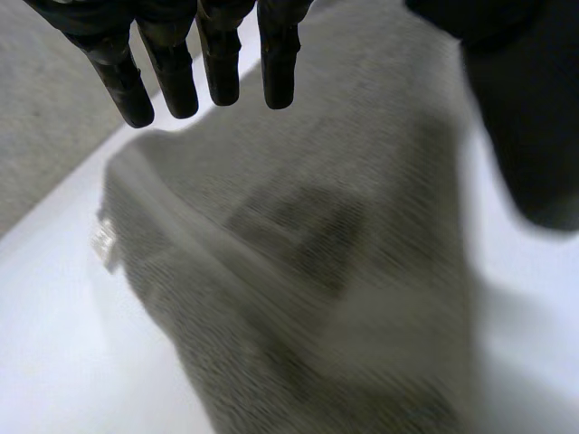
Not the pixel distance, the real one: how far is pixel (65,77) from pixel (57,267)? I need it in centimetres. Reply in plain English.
The 3D distance between pixel (65,77) and pixel (57,267) comes to 36.3 centimetres.
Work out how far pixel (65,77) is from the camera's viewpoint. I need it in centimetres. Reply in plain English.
From where the picture was taken, pixel (65,77) is about 58.5 centimetres away.
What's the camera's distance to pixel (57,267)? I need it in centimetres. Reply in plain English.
The distance from the camera to pixel (57,267) is 39.9 centimetres.
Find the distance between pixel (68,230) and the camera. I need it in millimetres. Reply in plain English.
Seen from the camera, pixel (68,230) lies at a depth of 455 millimetres.
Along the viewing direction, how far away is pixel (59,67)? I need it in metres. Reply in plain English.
The z-distance from the camera to pixel (59,67) is 0.576 metres.
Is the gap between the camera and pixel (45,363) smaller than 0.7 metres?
Yes.
